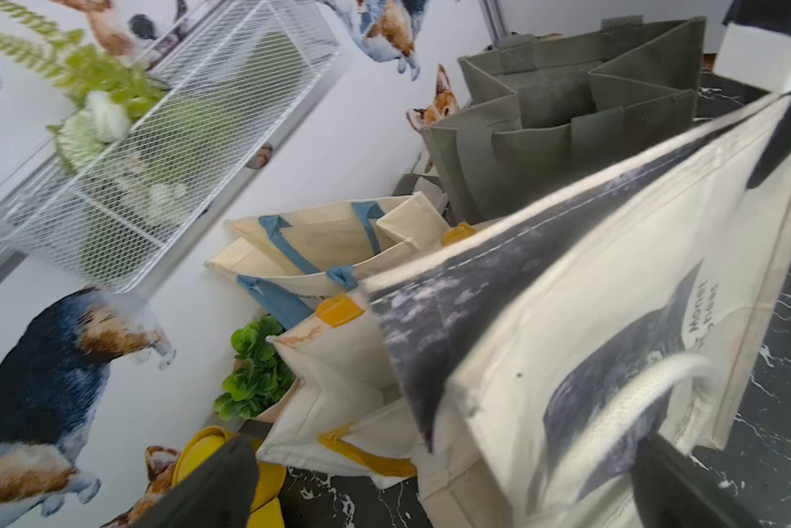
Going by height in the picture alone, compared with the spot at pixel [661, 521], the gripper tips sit higher.
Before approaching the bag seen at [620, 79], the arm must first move 15.5 cm to the right and 4.6 cm up.
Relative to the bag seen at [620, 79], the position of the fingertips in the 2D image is lower.
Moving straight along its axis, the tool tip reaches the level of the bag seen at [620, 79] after 30.8 cm.
